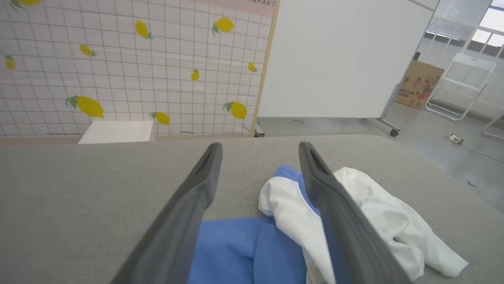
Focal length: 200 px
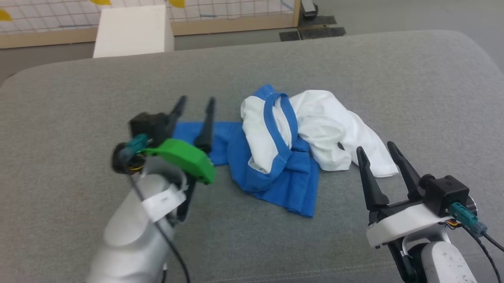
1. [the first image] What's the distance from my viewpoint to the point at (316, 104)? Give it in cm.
~125.9 centimetres.
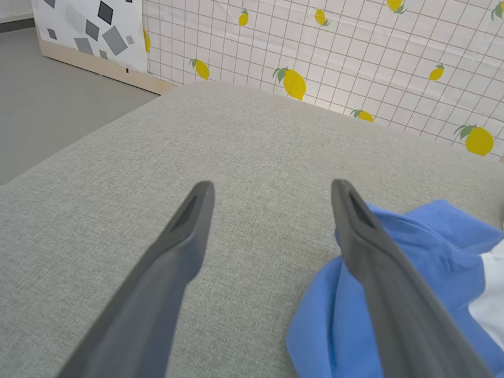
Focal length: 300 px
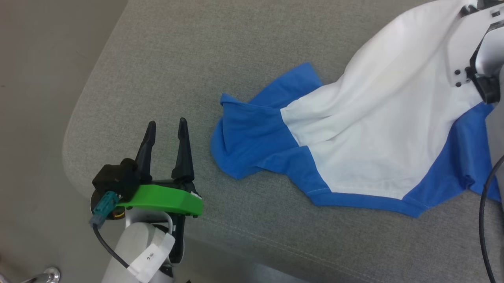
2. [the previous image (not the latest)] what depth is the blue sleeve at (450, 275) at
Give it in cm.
~18.0 centimetres.
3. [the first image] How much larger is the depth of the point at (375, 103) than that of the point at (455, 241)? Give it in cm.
~115.7 centimetres.
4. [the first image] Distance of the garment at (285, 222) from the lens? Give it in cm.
~21.7 centimetres.
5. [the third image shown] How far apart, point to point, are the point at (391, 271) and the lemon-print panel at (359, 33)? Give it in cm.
~89.0 centimetres.
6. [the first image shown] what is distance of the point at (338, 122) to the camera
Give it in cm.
~153.5 centimetres.
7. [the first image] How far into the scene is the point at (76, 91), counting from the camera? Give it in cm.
~66.5 centimetres.
